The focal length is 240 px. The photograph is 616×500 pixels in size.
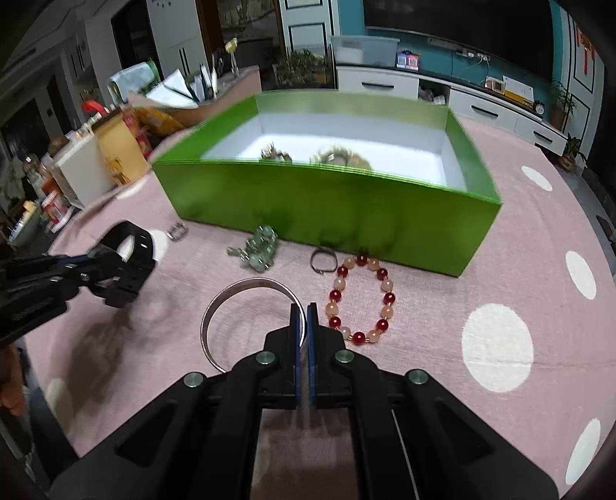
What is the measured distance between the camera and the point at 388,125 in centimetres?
26.6

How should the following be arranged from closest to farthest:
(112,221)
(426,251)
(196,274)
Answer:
(426,251) < (196,274) < (112,221)

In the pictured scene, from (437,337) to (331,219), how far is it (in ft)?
0.352

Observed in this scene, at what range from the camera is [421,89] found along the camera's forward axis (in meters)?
1.296

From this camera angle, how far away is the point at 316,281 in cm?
16.8

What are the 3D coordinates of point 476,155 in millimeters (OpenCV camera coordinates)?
(132, -73, 137)

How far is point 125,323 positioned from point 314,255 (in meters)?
0.174

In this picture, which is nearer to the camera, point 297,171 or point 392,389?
point 392,389

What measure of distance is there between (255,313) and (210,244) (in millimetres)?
84

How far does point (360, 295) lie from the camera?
15.7 centimetres

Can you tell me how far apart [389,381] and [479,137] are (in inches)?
18.52

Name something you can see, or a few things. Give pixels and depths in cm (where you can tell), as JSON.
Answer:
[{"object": "bangle", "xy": [246, 292]}, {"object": "box", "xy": [327, 208], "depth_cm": 15.1}, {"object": "ring", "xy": [323, 260]}, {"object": "bead bracelet", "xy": [362, 300]}]

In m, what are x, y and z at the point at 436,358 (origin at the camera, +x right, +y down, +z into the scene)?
(0.082, 0.068, 0.120)

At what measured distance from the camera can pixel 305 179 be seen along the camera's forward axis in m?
0.139

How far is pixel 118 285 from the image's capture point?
0.104 m

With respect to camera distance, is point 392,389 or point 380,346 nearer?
point 392,389

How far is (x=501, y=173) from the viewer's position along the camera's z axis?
0.798 feet

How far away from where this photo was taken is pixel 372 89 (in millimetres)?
1389
